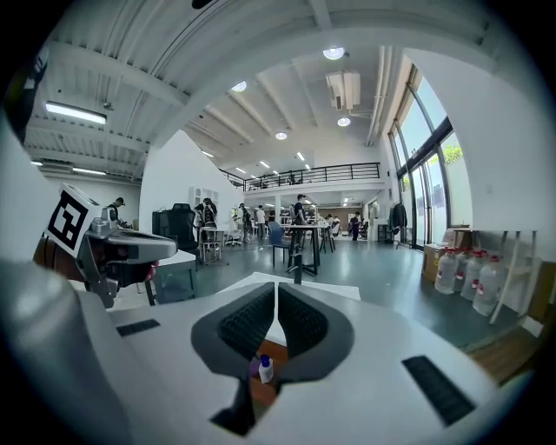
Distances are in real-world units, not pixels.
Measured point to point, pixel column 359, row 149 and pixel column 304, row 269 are 6.21 meters apart.
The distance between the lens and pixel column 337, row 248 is 3.89 meters.
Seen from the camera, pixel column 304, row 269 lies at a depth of 2.10 meters.
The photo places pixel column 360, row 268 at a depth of 2.02 meters.
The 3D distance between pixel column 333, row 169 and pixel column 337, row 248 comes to 3.96 meters.
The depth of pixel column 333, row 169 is 5.85 meters.
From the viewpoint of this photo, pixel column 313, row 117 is 5.23 meters away.
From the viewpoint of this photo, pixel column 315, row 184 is 6.01 meters away.
